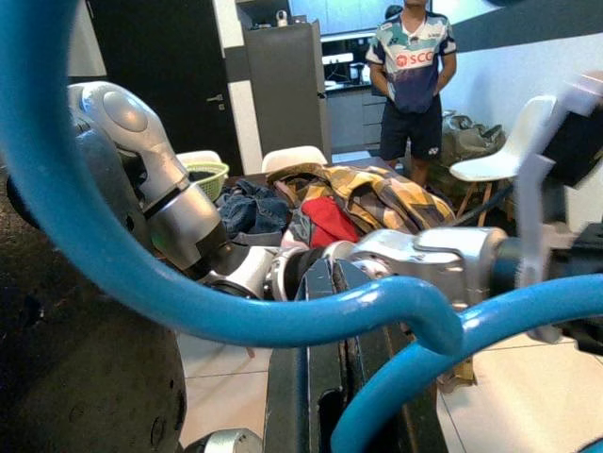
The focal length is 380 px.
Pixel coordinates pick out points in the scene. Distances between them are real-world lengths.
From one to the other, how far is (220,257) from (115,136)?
0.433 feet

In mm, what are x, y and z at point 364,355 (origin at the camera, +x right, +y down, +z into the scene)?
(11, 24, 68)

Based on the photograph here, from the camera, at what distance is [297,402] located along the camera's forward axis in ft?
0.211

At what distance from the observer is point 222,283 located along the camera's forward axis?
340 millimetres

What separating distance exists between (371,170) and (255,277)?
1.968ft

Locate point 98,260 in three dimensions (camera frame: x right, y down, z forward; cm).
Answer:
(-3.1, 0.6, 5.8)

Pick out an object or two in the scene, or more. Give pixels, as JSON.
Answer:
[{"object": "white chair", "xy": [492, 167]}, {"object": "person", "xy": [413, 84]}]

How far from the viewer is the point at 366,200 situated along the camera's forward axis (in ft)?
2.721

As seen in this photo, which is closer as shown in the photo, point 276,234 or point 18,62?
point 18,62

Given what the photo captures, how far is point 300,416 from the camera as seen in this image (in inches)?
2.46

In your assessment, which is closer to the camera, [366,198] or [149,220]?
[149,220]

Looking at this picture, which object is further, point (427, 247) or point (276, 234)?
point (276, 234)

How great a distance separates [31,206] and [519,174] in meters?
0.217

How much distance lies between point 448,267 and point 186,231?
214 millimetres

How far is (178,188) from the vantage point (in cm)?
33.2

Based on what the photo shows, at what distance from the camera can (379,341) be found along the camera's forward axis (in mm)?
70

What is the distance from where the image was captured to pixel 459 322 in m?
0.061

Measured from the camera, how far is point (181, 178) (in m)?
0.334
